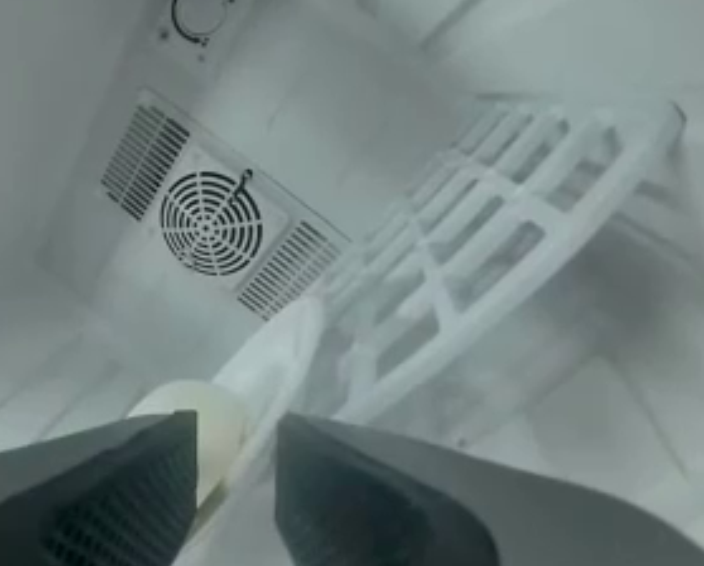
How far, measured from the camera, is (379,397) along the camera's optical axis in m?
0.121

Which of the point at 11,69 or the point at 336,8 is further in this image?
the point at 336,8

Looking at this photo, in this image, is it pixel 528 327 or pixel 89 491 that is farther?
pixel 528 327

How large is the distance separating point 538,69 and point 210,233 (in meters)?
0.221

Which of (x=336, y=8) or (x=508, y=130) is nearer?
(x=508, y=130)

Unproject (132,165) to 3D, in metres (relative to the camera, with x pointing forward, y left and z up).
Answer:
(0.243, 0.162, 0.087)

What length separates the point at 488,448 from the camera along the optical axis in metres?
0.270

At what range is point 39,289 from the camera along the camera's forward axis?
0.914 ft

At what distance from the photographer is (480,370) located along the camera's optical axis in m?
0.303

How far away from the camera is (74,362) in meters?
0.273

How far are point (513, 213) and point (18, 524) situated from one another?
0.130 metres

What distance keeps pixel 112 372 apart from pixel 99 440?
27.1 centimetres

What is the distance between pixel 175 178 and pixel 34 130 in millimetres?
107

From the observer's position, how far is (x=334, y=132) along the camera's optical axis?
0.764 ft

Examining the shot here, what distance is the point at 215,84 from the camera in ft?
0.714

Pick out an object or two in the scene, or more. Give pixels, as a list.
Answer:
- white wire rack (500, 208)

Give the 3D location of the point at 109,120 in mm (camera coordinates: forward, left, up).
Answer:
(227, 176, 120)

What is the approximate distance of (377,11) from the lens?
16.4cm
